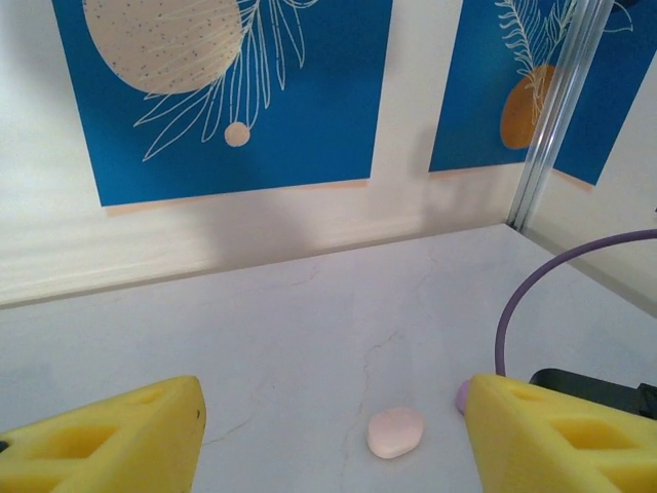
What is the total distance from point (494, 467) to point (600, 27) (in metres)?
0.88

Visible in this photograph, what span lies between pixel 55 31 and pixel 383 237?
0.58 m

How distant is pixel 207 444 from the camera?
0.40m

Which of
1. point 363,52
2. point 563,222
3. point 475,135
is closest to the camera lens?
point 363,52

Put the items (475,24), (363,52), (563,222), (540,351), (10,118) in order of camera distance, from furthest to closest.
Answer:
(563,222) > (475,24) > (363,52) > (540,351) > (10,118)

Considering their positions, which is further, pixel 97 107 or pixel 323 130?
pixel 323 130

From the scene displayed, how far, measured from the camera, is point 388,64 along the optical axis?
612mm

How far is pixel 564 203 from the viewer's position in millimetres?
823

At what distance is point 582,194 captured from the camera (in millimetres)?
786

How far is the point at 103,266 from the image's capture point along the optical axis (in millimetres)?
585

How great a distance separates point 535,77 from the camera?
0.75 meters

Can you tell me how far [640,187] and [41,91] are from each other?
0.90 metres

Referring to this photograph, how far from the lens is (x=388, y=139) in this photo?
0.68 m

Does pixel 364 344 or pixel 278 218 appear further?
pixel 278 218

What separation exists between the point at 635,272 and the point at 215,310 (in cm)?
72.7

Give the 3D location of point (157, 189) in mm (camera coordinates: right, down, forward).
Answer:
(-241, -77, 563)

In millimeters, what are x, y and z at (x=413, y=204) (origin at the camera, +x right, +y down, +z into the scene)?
(161, -76, 777)

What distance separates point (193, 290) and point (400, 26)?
49.8cm

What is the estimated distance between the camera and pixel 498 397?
78 mm

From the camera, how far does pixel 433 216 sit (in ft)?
2.68

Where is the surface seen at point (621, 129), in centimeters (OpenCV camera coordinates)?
(51.4, -20.1, 70.3)

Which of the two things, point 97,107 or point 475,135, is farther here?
point 475,135

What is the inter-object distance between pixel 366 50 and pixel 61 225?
490 mm
